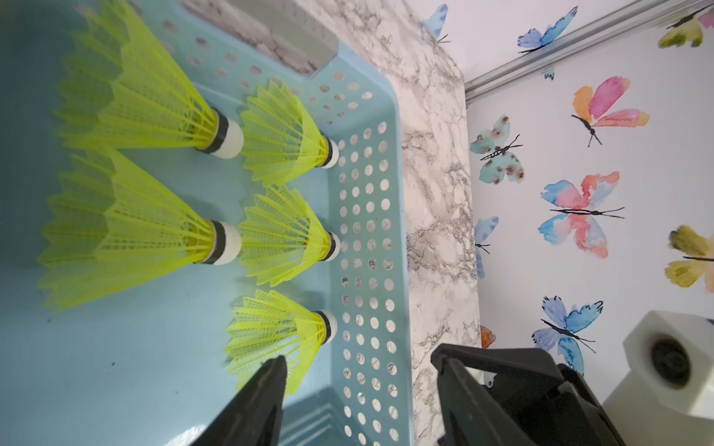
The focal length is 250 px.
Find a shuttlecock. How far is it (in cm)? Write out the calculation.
Pixel: (276, 327)
Edge pixels: (227, 329), (313, 361)
Size in the image = √((313 − 227)² + (361 − 329)²) = 92 px
Actual size ≈ 6.3 cm
Distance = focal length × actual size / size in the image = 250 × 6.3 / 92 = 17.1 cm
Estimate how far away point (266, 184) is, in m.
0.19
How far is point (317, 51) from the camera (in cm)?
15.2
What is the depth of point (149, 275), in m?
0.11
